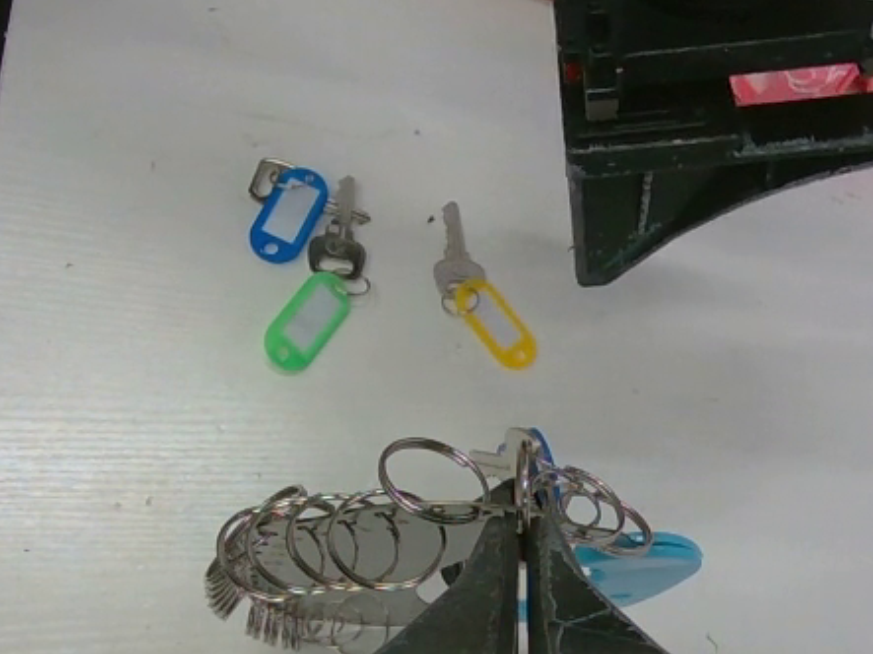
If I want to set a napkin beside the blue tag at pixel x=292, y=209 on the side facing the yellow-tagged key at pixel x=485, y=312, which side of the blue tag at pixel x=292, y=209 is that in the image, right or left?
right
Were the wrist camera rolled upside down about its lens axis, would the yellow-tagged key at pixel x=485, y=312 show up to the right or left of the green-tagged key at pixel x=306, y=324?
left
